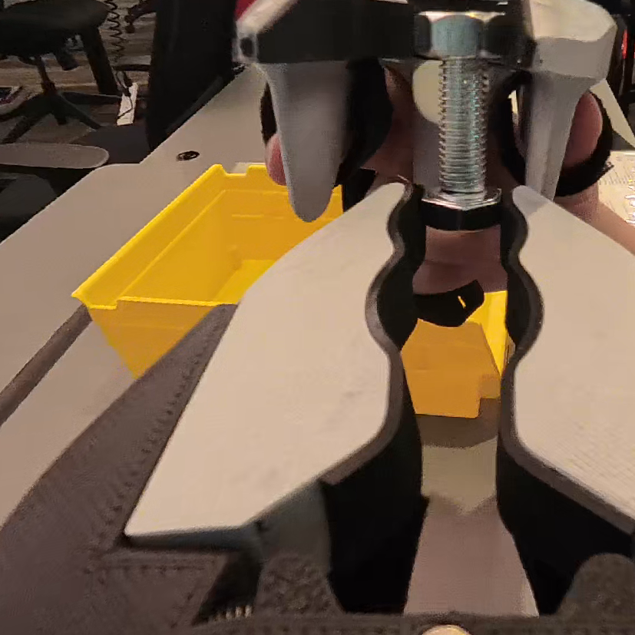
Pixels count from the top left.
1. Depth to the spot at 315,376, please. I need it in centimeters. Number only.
8.6
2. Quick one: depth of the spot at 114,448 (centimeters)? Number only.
8.3
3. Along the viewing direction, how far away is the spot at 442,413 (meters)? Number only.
0.456
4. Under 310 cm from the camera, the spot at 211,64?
yes
